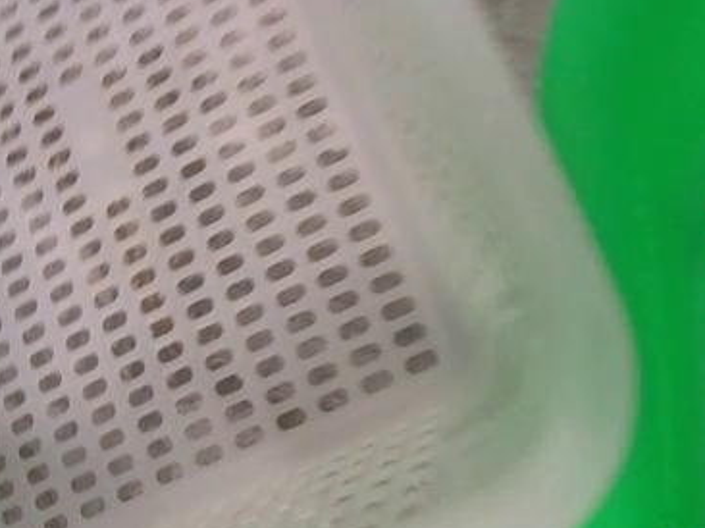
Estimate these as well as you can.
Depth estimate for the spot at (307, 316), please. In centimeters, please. 25.4 centimetres.
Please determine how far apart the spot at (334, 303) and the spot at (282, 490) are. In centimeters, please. 6.3 centimetres.
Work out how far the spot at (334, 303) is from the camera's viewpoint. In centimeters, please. 25.1 centimetres.
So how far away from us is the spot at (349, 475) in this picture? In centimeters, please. 23.4 centimetres.
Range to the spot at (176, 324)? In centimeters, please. 26.4 centimetres.
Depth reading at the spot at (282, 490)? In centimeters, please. 24.3 centimetres.
